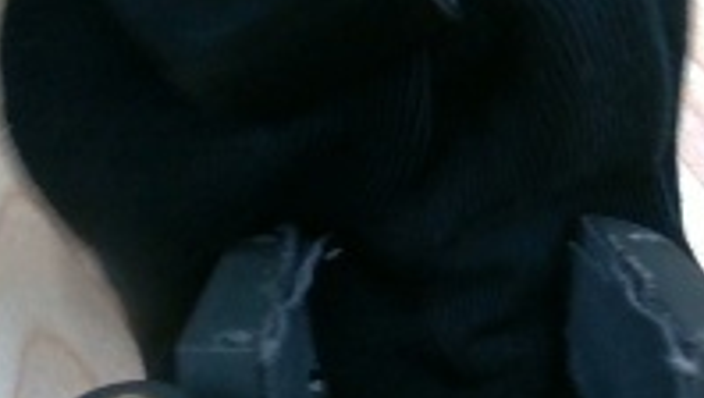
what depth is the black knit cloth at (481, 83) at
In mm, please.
85 mm.

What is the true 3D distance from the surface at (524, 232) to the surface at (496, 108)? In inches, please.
0.6 in.

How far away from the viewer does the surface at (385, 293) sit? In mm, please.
90 mm.

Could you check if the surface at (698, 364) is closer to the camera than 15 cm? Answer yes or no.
Yes.

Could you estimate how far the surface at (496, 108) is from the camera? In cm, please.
8.6 cm.

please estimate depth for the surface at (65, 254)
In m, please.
0.130 m.

